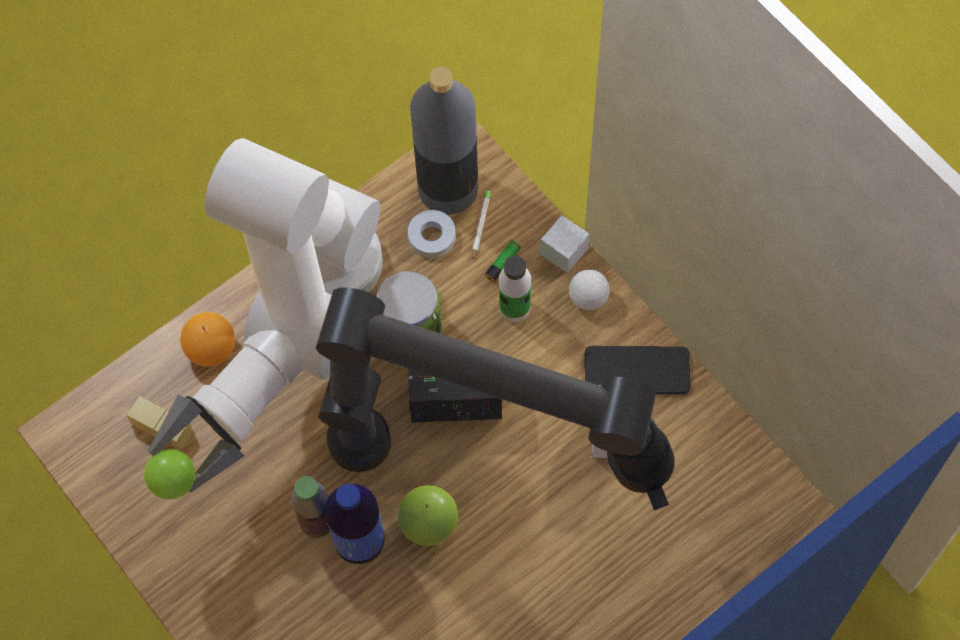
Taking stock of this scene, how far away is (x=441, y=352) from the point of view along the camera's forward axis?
2142 millimetres

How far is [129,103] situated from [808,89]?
170.5 centimetres

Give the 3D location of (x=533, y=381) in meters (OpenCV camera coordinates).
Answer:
(0.061, 0.071, 2.139)

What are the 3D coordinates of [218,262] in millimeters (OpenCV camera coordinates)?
(-502, -110, 3577)

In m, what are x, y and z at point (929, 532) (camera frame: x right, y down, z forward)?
(0.734, 0.347, 3.043)

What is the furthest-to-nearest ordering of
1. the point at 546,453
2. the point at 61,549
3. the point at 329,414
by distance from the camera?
1. the point at 61,549
2. the point at 546,453
3. the point at 329,414

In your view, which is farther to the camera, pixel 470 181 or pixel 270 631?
pixel 470 181

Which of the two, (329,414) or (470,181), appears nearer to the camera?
(329,414)

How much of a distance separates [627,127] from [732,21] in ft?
1.803

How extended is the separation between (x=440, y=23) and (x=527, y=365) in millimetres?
1766

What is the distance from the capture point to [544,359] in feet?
8.524

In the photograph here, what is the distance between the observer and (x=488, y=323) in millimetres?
2621

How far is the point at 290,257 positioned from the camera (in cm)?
229.7

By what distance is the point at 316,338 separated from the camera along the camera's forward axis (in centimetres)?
238.3

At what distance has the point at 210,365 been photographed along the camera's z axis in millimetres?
2571

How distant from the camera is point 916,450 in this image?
6.628 feet

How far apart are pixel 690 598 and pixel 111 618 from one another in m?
1.265

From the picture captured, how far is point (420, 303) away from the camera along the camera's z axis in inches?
99.21

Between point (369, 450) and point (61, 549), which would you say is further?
point (61, 549)

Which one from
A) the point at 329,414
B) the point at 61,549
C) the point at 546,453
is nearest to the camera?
the point at 329,414

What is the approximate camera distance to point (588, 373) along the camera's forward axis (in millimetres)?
2580

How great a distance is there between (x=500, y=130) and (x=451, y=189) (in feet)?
3.558

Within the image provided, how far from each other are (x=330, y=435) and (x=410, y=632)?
28.7 cm
